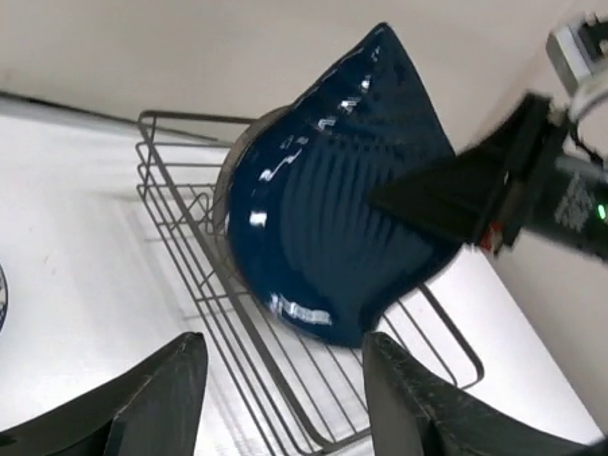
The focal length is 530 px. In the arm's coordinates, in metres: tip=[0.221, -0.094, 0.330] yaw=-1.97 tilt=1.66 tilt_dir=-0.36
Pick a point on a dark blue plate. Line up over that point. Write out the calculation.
Dark blue plate: pixel (324, 261)
Going straight down, the gripper lands: below the picture
Offset right in the picture ≈ 0.073 m
Offset up in the picture ≈ 0.162 m
Picture right, in the arm's axes = (cos(yaw), sin(yaw)) = (cos(-1.97), sin(-1.97)) = (-0.389, -0.921)
Picture up, in the arm's axes = (-sin(yaw), cos(yaw)) = (0.921, -0.389)
Move = offset right × picture right + offset up × picture up = 0.073 × (-0.389, -0.921) + 0.162 × (0.921, -0.389) = (0.121, -0.130) m
Goal = tip + move = (0.221, -0.094) + (0.121, -0.130) = (0.342, -0.224) m
Length of the move = √(0.121² + (-0.130)²) = 0.178 m
Already lined up (within 0.02 m)? 0.178 ≥ 0.02, so no
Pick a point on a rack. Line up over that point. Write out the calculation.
Rack: pixel (297, 386)
Going straight down, the gripper lands: below the picture
Offset right in the picture ≈ 0.168 m
Offset up in the picture ≈ 0.228 m
Picture right, in the arm's axes = (cos(yaw), sin(yaw)) = (cos(-1.97), sin(-1.97)) = (-0.389, -0.921)
Picture up, in the arm's axes = (-sin(yaw), cos(yaw)) = (0.921, -0.389)
Move = offset right × picture right + offset up × picture up = 0.168 × (-0.389, -0.921) + 0.228 × (0.921, -0.389) = (0.145, -0.243) m
Goal = tip + move = (0.221, -0.094) + (0.145, -0.243) = (0.366, -0.337) m
Length of the move = √(0.145² + (-0.243)²) = 0.283 m
Already lined up (within 0.02 m)? 0.283 ≥ 0.02, so no
